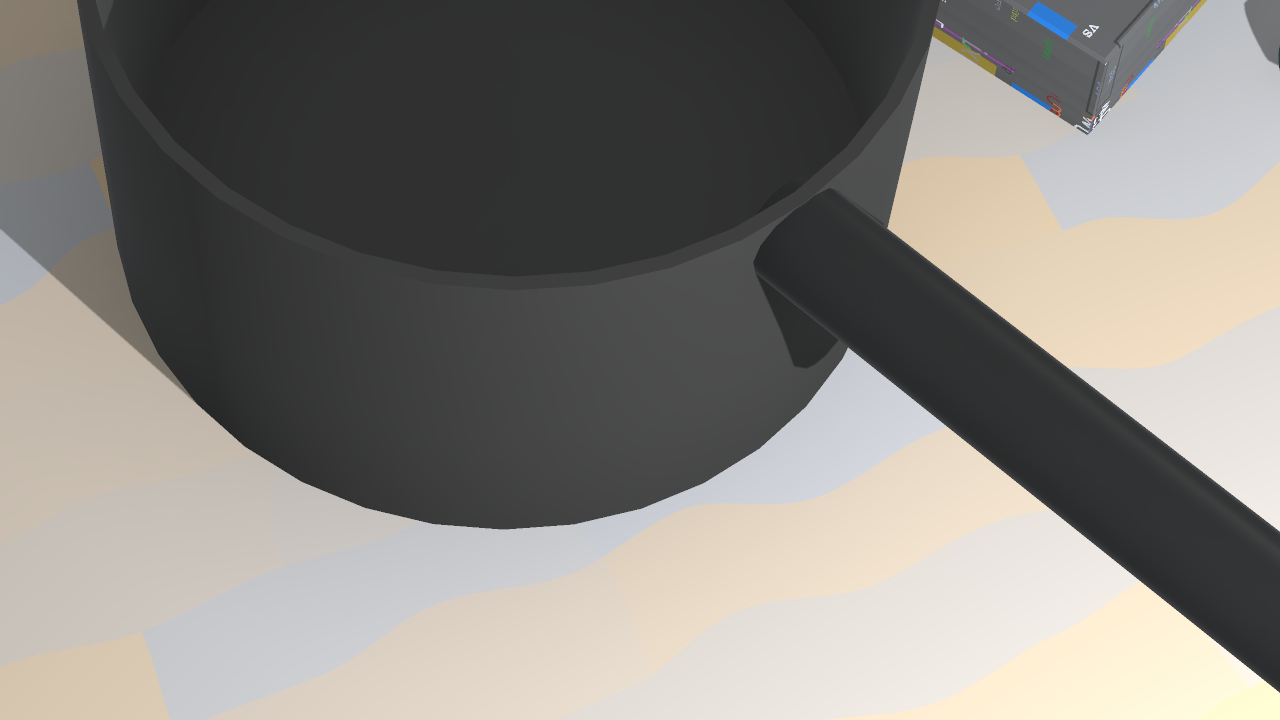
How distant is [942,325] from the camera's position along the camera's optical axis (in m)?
0.73

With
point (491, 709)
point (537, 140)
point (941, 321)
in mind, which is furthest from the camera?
point (537, 140)

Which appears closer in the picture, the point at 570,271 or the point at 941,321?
the point at 941,321

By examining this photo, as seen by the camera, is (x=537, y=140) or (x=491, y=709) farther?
(x=537, y=140)

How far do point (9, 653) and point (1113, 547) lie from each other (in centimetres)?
22.9

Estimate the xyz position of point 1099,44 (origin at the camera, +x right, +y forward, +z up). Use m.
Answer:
(0.098, 0.858, 0.067)

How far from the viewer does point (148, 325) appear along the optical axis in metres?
0.84

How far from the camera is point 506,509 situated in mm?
814

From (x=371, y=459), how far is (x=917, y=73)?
0.439 ft

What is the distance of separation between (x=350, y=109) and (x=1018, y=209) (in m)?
0.14

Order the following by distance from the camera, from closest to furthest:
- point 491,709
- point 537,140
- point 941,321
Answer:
point 941,321 → point 491,709 → point 537,140

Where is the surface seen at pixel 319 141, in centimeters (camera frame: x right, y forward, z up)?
(-6.9, 86.4, 4.7)

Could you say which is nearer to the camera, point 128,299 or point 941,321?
point 941,321

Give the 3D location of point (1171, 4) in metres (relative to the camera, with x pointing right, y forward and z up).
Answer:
(0.115, 0.874, 0.077)

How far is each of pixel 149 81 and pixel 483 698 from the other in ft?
0.53

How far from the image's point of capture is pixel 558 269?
85.0 centimetres

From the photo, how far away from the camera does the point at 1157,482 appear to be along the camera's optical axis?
2.312ft

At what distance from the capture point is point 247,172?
0.86 m

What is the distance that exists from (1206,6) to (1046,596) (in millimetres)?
156

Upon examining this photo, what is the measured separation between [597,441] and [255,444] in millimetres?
76

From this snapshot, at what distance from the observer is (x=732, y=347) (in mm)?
783

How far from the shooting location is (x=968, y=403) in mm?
725

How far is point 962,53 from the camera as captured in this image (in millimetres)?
887
